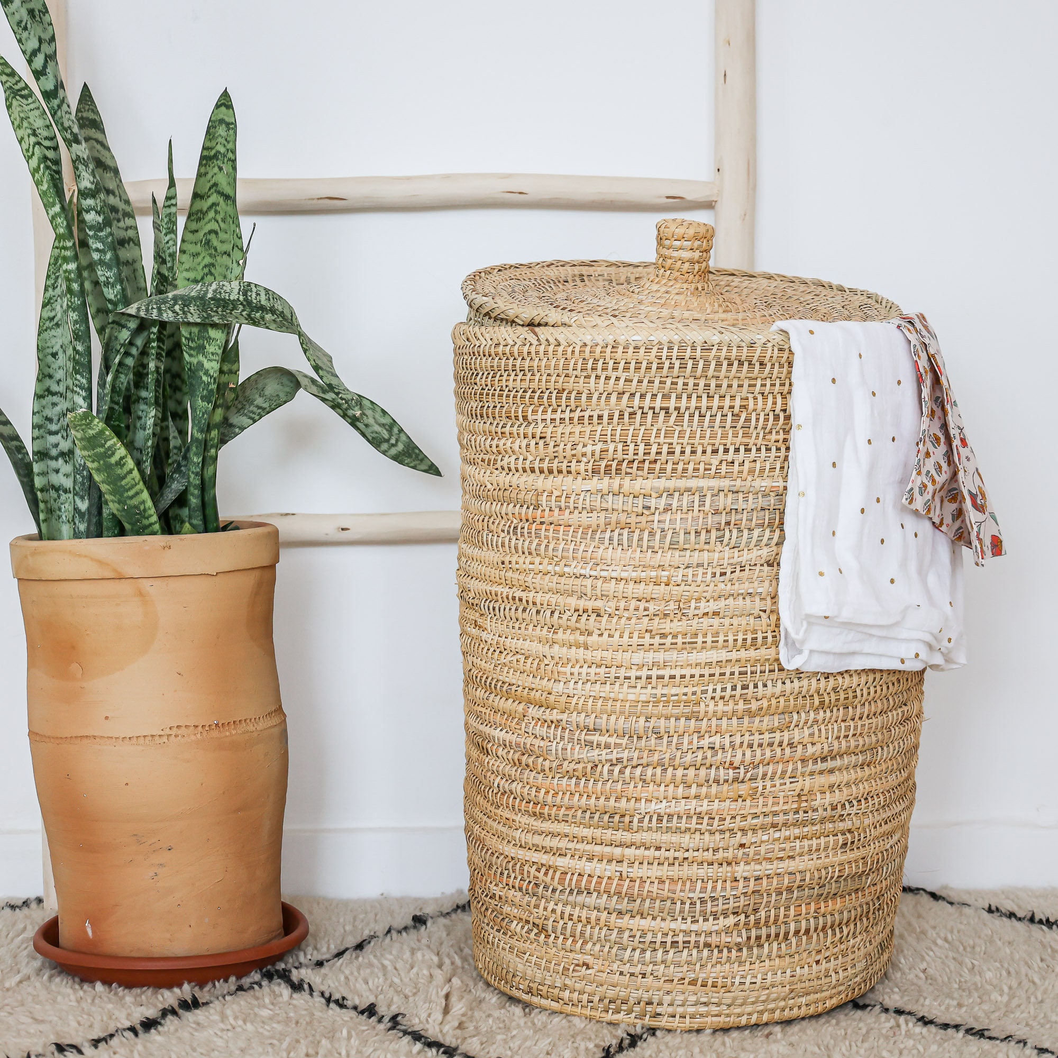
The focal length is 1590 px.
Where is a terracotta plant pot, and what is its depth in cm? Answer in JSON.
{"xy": [156, 738], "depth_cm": 141.0}
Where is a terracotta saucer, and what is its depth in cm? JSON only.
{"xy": [170, 965], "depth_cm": 141.7}
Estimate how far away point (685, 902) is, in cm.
133.1
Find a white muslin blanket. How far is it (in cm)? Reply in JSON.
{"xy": [861, 510], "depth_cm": 129.7}
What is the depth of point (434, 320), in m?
1.67
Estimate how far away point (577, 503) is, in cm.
132.0
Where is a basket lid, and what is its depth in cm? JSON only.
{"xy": [662, 292], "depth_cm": 139.0}
